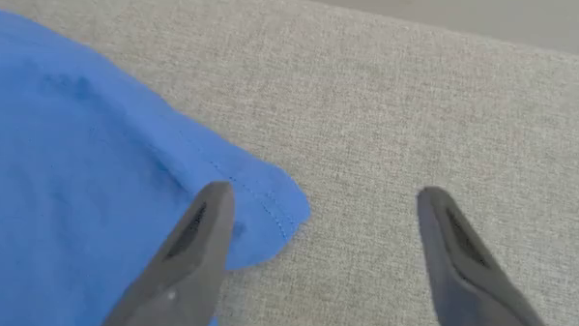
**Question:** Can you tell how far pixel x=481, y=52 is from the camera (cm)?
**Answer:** approx. 23 cm

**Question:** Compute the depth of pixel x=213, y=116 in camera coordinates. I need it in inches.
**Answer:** approx. 8 in

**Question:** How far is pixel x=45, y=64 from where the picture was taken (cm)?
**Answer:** approx. 21 cm

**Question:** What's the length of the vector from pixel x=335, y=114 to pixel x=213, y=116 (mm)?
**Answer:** approx. 55 mm

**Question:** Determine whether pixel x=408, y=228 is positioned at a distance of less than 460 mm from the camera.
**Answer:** yes

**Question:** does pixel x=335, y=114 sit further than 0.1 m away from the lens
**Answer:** yes

